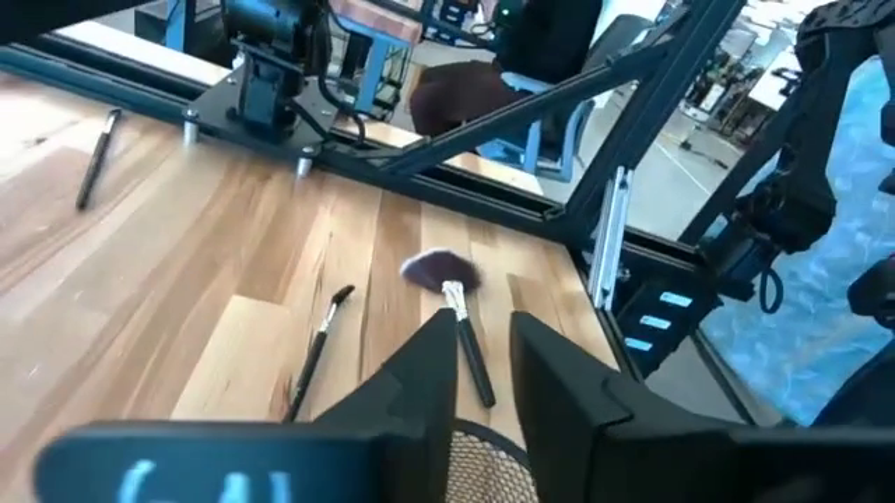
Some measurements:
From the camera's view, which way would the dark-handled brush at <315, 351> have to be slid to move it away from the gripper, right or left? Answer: Left.
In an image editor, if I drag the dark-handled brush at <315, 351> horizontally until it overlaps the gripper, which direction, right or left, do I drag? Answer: Right.
